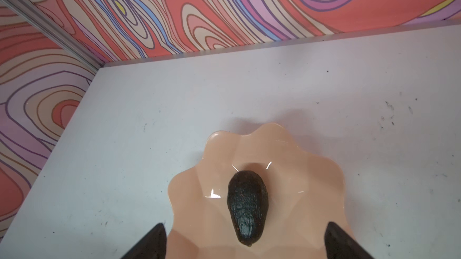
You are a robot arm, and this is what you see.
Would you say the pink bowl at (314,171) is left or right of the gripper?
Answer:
Confirmed: right.
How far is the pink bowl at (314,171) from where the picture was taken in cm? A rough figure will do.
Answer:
Its depth is about 23 centimeters.
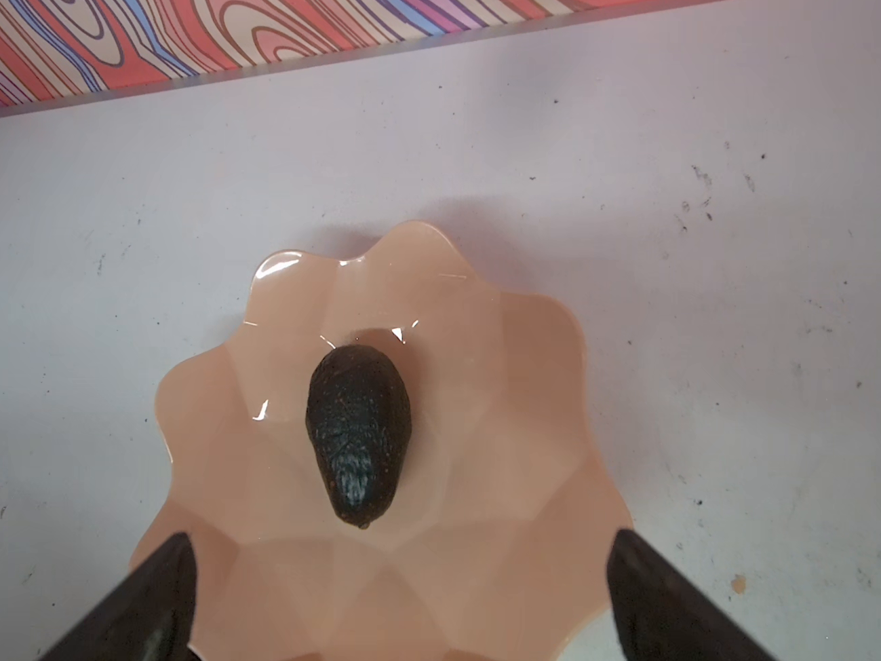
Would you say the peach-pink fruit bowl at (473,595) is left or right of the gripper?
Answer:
Confirmed: right.
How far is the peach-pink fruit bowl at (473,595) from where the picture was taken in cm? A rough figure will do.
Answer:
Its depth is about 23 centimeters.
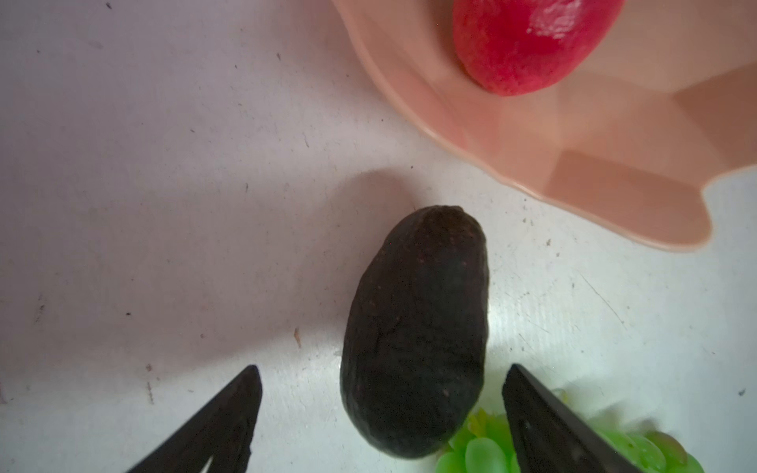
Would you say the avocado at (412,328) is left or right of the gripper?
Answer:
Confirmed: right.
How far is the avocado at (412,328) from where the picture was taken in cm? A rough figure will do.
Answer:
Its depth is about 9 centimeters.
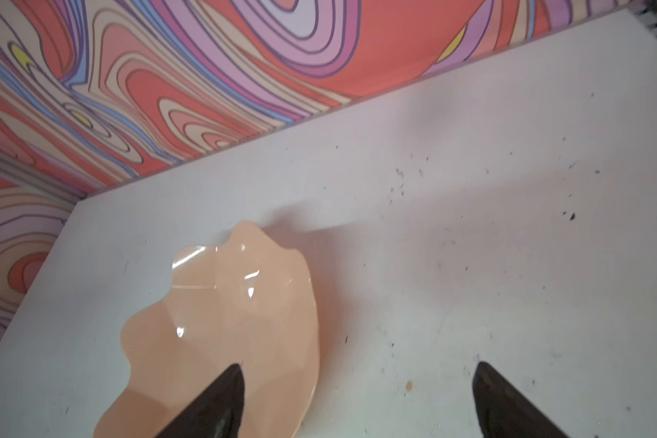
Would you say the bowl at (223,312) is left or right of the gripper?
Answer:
Confirmed: left.
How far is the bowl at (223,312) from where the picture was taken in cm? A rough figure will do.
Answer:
Its depth is about 32 centimeters.
